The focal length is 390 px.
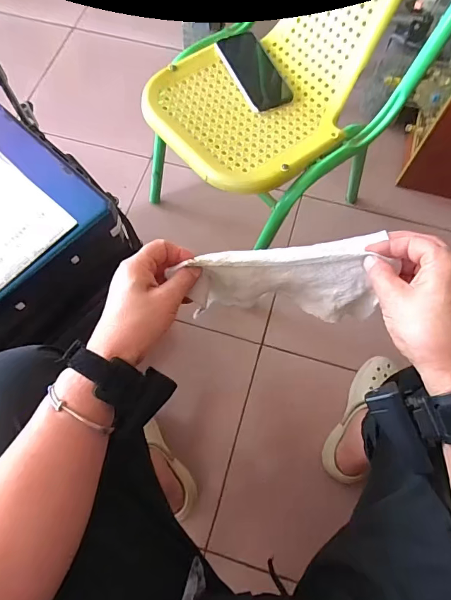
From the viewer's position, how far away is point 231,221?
1106 mm

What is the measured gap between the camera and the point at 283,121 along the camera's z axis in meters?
0.66

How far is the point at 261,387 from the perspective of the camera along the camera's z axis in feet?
3.21

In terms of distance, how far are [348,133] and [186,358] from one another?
72.5 cm

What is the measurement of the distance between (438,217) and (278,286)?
0.73m

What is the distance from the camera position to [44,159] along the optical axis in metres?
0.55

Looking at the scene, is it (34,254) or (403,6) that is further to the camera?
(403,6)

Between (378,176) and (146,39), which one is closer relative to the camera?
(378,176)

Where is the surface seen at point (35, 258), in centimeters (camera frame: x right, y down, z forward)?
(-23.8, -5.2, 49.5)

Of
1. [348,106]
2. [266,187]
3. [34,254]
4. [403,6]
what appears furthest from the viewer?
[348,106]

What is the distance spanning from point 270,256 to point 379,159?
83.3 cm

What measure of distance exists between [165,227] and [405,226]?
608 millimetres

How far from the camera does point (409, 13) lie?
874 mm

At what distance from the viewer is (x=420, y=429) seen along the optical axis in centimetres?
31.7

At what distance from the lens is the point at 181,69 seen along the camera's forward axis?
0.68m

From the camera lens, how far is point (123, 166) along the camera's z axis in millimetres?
1031

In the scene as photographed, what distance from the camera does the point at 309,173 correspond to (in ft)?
2.04

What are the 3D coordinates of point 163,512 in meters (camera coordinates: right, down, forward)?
(-0.063, 0.217, 0.401)

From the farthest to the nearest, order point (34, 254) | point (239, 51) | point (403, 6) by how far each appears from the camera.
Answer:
1. point (403, 6)
2. point (239, 51)
3. point (34, 254)

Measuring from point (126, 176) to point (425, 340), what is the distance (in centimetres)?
89.5

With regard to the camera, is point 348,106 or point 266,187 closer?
point 266,187

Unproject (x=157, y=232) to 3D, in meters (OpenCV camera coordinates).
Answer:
(-0.177, -0.177, 1.036)

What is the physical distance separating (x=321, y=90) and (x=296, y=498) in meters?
0.85
